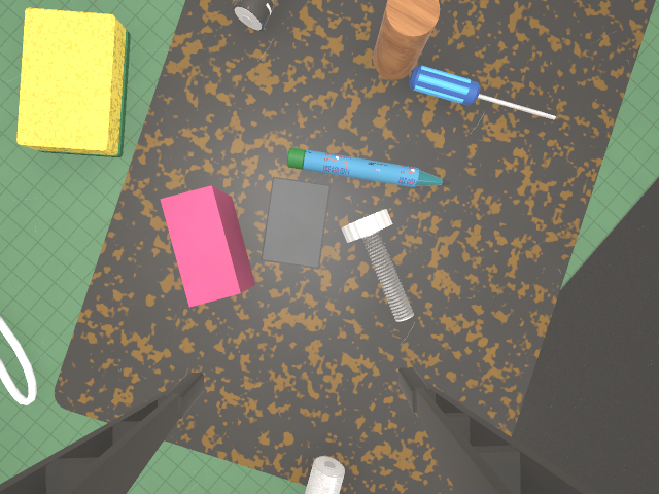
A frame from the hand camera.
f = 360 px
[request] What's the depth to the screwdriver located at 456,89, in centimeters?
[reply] 28.2
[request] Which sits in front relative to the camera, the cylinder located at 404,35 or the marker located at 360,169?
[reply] cylinder
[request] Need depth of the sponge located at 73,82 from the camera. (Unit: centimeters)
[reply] 27.1
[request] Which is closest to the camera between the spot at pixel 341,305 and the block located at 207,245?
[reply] block located at 207,245
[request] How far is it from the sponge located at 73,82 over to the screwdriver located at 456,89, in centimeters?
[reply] 29.5
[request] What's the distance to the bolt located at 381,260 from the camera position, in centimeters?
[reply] 27.2
